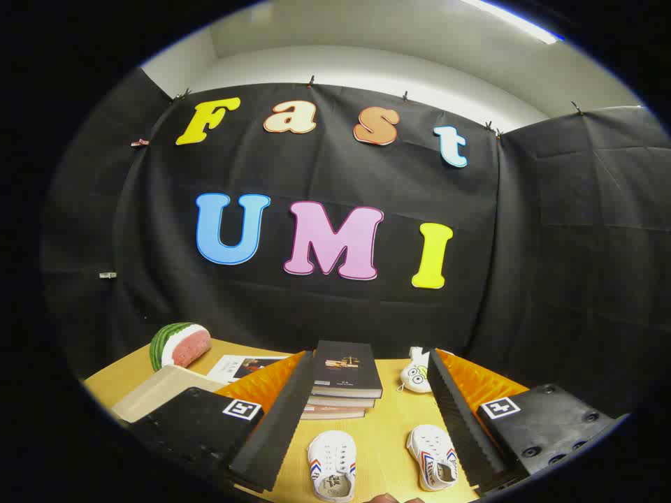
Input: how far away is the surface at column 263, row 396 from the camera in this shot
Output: 84 mm
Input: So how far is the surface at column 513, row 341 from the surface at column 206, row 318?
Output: 1340 mm
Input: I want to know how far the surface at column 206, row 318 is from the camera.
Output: 827 mm
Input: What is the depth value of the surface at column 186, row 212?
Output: 830 mm
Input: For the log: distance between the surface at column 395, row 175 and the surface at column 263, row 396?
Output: 952 mm
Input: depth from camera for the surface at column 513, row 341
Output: 708 mm
